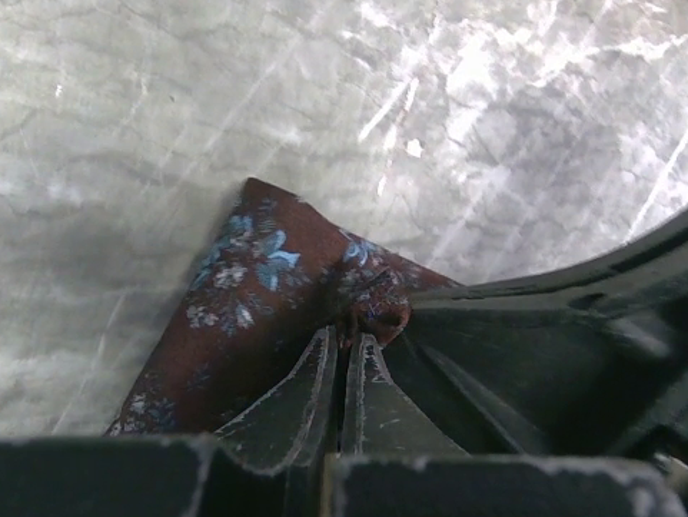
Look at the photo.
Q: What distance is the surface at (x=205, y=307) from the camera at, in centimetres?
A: The depth is 14.4 cm.
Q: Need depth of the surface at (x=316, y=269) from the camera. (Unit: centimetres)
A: It's roughly 15.7 cm from the lens.
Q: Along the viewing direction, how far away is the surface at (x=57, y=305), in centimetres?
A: That's 13.1 cm.
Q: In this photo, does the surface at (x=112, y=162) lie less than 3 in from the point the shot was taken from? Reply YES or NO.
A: NO
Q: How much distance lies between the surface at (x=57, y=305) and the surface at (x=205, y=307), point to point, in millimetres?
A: Looks like 33 mm.
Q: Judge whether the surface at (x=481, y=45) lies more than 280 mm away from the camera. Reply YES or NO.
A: NO
